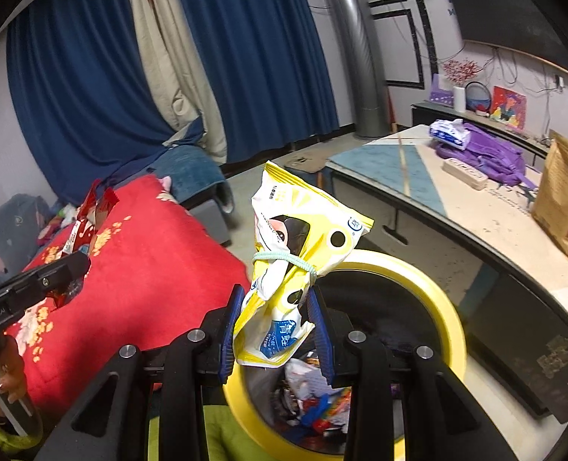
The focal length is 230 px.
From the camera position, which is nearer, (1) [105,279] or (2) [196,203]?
(1) [105,279]

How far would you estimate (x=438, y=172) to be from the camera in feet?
1.917

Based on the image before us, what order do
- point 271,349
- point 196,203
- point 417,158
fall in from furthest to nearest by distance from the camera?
point 196,203 → point 417,158 → point 271,349

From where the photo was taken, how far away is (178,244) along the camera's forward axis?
31.3cm

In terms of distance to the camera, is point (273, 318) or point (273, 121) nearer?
point (273, 318)

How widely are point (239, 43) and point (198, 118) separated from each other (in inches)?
28.97

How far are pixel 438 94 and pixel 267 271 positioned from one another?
210.2 cm

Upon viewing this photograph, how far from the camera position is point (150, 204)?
1.505ft

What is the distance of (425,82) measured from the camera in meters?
1.455

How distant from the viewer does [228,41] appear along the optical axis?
52.24 inches

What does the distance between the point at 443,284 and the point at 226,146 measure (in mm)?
1819

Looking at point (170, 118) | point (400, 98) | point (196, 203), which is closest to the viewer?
point (196, 203)

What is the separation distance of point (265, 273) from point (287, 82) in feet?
6.758

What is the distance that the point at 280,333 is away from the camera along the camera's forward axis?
0.105 m

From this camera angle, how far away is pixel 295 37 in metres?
1.496

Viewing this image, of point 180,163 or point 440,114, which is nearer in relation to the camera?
point 180,163

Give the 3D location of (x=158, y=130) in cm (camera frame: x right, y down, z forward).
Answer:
(-94.9, -76.8, 145.9)

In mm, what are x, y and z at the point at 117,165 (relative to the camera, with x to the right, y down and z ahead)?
(-1216, -483, 1322)

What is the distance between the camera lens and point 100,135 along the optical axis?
3.989ft

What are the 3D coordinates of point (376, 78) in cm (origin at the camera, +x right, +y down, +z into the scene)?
(85.2, -137.9, 164.8)

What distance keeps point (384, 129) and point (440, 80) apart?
2.622ft

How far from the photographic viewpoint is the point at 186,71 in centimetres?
126.6

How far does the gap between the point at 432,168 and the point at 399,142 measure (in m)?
0.254
